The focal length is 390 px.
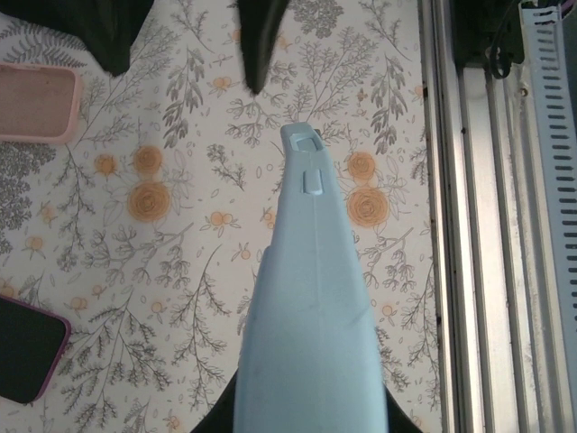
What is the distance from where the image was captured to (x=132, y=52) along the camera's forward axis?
39.5 cm

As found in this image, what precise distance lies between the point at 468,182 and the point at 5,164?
0.439 meters

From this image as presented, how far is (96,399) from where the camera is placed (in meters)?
0.326

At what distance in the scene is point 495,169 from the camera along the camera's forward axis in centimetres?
37.7

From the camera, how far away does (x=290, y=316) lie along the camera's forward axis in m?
0.061

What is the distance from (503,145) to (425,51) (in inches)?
4.97

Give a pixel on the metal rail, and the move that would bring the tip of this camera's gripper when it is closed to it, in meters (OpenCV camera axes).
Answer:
(491,225), offset (0.188, -0.025, 0.268)

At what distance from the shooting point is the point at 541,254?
35.6cm

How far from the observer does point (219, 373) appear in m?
0.333

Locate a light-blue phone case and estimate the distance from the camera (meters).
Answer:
(311, 298), 0.062 meters

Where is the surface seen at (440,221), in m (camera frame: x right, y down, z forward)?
(0.144, 0.005, 0.366)

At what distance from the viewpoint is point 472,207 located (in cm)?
36.8

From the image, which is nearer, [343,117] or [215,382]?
[215,382]

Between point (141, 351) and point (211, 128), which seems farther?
point (211, 128)

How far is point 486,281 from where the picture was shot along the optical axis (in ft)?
1.153

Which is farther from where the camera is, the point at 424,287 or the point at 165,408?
the point at 424,287

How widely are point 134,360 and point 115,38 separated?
257 mm

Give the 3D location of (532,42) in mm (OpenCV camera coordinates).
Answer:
(260, -185, 404)

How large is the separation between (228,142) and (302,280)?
12.92 inches
